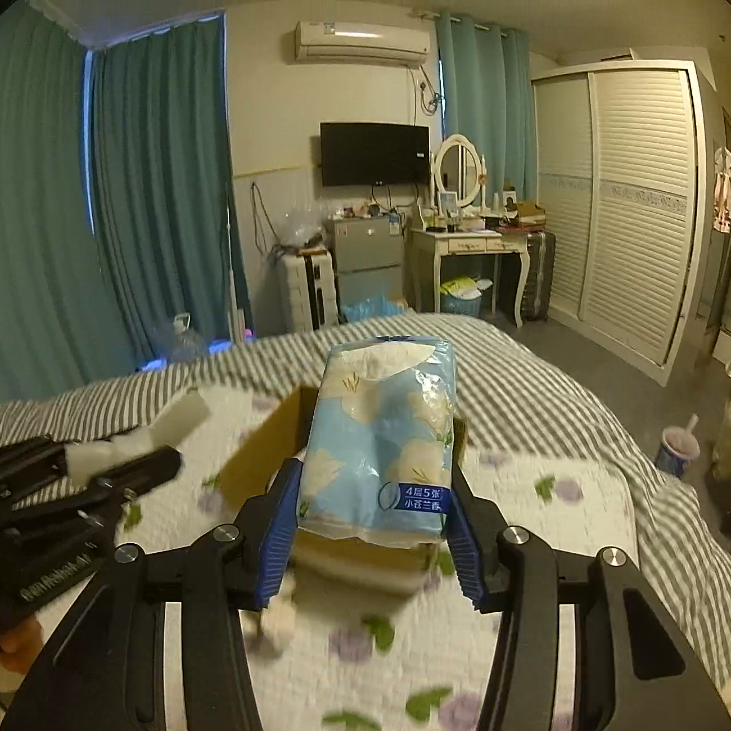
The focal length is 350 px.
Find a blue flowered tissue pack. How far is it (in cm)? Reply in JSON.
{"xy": [380, 445], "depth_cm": 10.8}
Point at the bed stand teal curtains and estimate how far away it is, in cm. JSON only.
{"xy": [158, 225], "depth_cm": 172.2}
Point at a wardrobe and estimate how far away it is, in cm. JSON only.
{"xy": [630, 208], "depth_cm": 152.1}
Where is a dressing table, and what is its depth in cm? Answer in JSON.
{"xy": [467, 242], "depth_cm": 197.2}
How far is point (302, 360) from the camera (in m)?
0.68
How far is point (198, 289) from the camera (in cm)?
202.7
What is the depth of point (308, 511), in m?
0.10
